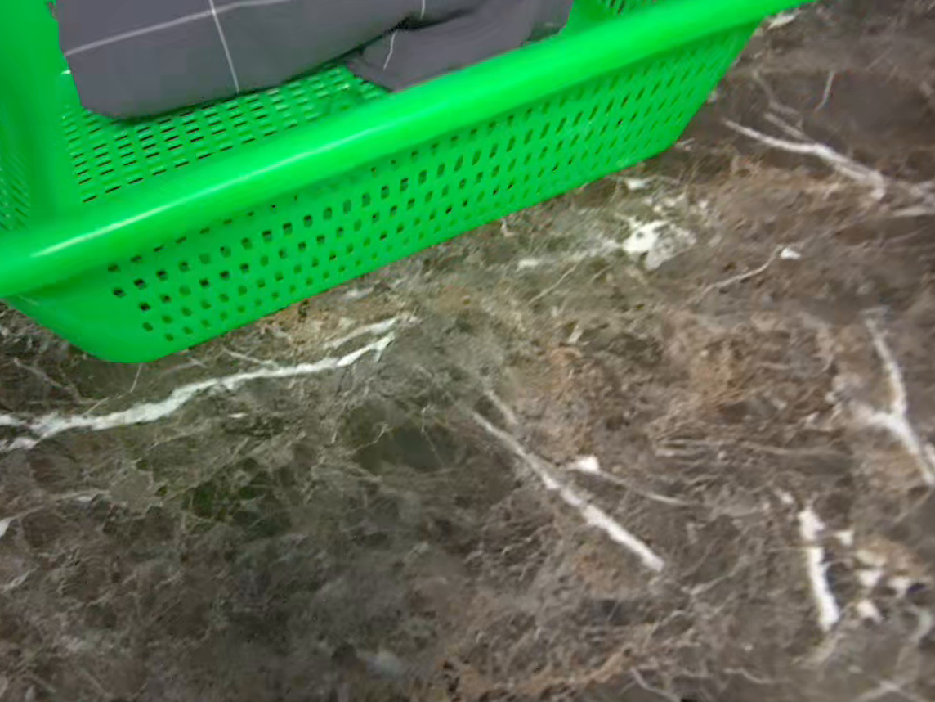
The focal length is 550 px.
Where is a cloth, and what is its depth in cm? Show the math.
Pixel: (185, 26)
Edge pixels: (60, 38), (570, 8)
Apparent size = √((570 − 60)² + (38 − 8)²) = 511 px
Physical size ≈ 24.9 cm
Depth = focal length × physical size / apparent size = 550 × 24.9 / 511 = 26.8 cm
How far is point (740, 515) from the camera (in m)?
0.199
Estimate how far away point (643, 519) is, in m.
0.199
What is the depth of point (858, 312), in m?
0.236
